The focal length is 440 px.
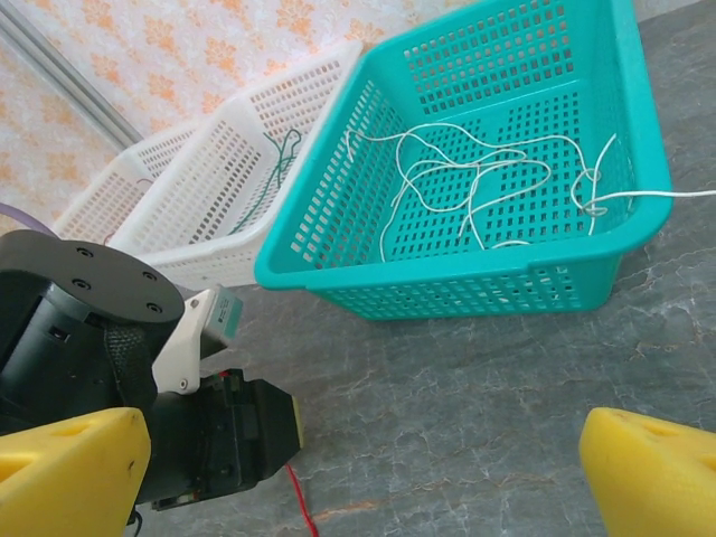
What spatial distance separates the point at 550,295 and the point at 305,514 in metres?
0.218

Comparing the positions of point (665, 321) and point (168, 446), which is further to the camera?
point (665, 321)

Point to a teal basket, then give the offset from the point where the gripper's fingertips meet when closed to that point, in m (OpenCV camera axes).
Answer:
(448, 293), offset (0.056, -0.016, 0.198)

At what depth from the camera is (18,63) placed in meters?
0.682

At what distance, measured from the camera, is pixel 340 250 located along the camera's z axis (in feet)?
1.287

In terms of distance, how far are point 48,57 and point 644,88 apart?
2.734ft

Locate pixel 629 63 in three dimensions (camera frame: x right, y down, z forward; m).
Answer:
(0.165, -0.125, 0.268)

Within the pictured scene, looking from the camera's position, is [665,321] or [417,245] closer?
[665,321]

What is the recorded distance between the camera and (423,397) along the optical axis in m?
0.311

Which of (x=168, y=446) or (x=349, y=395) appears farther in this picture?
(x=349, y=395)

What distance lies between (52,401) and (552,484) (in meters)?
0.243

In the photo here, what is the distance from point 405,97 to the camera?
515 mm

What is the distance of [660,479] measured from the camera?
2.78 inches

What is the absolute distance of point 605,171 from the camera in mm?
317

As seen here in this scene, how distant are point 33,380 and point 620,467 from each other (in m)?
0.179

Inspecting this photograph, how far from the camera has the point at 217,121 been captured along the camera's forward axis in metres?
0.647

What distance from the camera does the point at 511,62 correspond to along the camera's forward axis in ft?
1.502

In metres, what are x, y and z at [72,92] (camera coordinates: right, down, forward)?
(-0.488, -0.290, 0.727)
